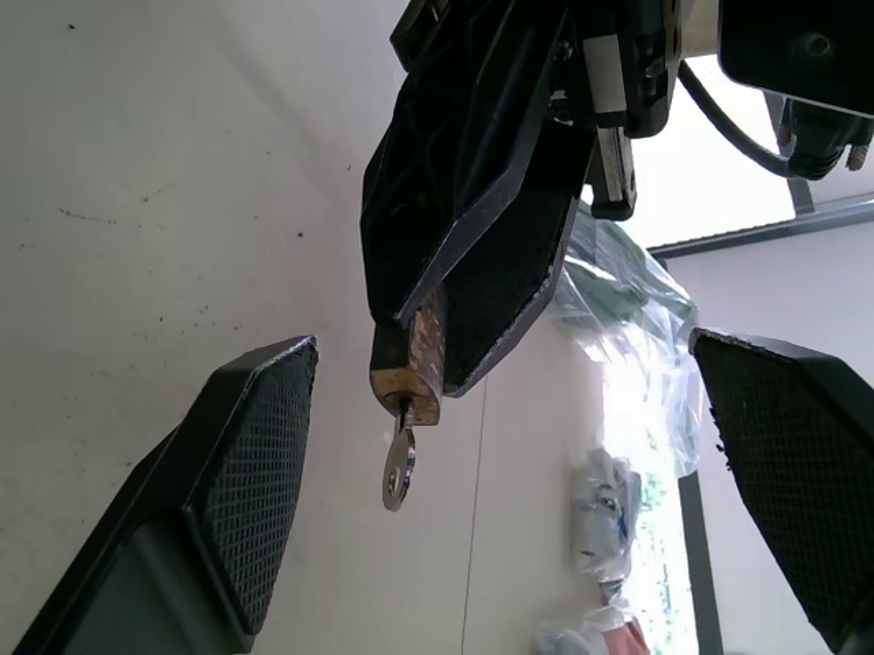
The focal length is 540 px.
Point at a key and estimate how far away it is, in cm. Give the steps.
Position in the image: (399, 466)
Endpoints: (388, 509), (413, 411)
Size in the image = sqrt((413 - 388)**2 + (509 - 411)**2) = 101 px
True size ~ 1.6 cm
Depth = focal length * true size / size in the image = 540 * 1.6 / 101 = 8.6 cm
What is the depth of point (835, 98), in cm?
10.0
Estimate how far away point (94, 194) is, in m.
0.136
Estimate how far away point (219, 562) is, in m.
0.061
